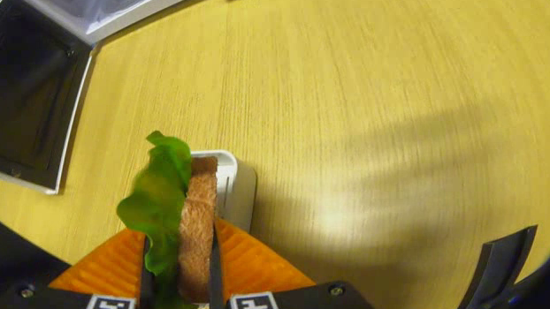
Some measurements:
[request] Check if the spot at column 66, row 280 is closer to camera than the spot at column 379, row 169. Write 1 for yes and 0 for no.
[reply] 1
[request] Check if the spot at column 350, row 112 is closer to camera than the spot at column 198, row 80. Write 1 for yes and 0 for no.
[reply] 1
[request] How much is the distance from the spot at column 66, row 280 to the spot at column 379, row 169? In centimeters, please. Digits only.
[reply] 22.5
